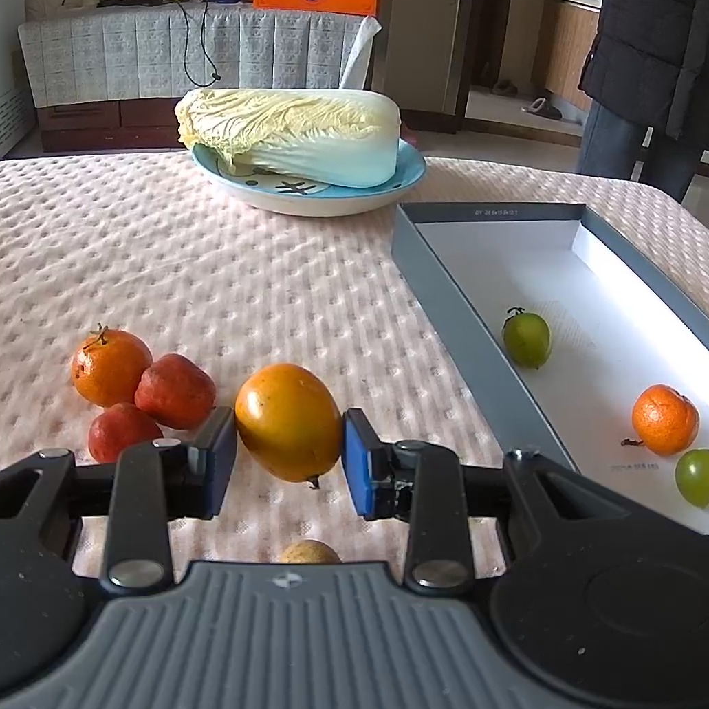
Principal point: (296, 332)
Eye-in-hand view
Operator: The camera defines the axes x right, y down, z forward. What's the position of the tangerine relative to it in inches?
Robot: (7.4, 2.3, 7.9)
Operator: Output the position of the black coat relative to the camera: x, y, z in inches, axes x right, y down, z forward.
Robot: (35.8, -26.6, 30.1)
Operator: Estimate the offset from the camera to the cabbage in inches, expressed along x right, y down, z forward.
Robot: (0.1, -5.2, 15.9)
